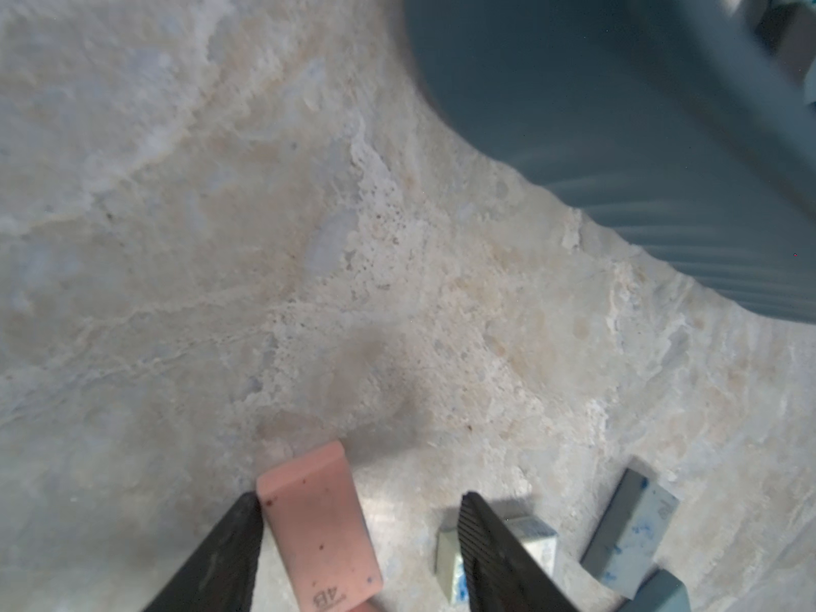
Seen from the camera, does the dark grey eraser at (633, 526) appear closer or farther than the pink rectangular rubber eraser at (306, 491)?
Farther.
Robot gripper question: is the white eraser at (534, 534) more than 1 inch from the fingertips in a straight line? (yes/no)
Yes.
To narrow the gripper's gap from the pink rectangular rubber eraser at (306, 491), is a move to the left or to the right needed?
Left.
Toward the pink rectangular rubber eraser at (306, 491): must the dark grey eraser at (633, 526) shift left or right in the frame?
Left.
